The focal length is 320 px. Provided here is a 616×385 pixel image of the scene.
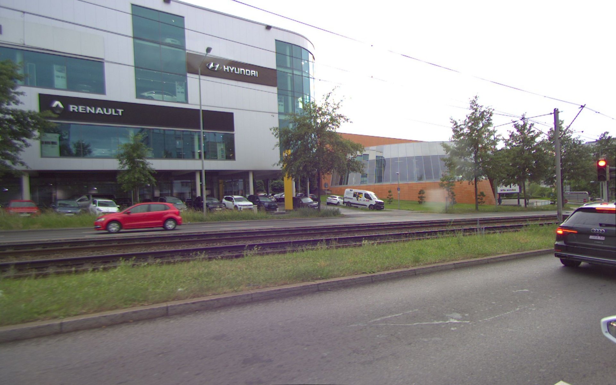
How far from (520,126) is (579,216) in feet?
158

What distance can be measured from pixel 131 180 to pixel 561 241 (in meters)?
23.6

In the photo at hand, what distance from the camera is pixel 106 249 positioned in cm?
876

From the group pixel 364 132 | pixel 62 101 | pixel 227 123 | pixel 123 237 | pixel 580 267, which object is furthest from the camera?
pixel 364 132

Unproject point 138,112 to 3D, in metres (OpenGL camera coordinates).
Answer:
(-16.51, 7.57, -30.33)

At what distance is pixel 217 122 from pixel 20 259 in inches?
1150

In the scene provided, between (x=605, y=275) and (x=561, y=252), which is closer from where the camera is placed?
(x=605, y=275)

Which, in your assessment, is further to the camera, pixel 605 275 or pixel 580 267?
pixel 580 267

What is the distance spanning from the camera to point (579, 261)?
7.07m

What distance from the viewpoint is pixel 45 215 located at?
62.3 ft

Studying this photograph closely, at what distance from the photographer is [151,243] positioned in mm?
9952

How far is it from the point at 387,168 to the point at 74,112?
65.6m

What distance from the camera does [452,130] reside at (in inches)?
1733

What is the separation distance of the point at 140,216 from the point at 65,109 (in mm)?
19139

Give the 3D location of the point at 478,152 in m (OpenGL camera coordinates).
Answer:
(21.69, 5.24, -40.82)

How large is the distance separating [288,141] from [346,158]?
18.6 feet

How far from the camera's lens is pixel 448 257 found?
6990mm

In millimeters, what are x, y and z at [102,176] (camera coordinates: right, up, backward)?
(-28982, 2474, -43982)

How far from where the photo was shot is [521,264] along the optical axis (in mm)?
6923

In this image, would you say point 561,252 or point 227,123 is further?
point 227,123

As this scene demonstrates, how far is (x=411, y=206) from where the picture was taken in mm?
44212

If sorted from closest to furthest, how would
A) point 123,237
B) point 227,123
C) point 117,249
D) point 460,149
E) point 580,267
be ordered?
point 580,267
point 117,249
point 123,237
point 227,123
point 460,149

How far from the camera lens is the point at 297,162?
87.0 ft
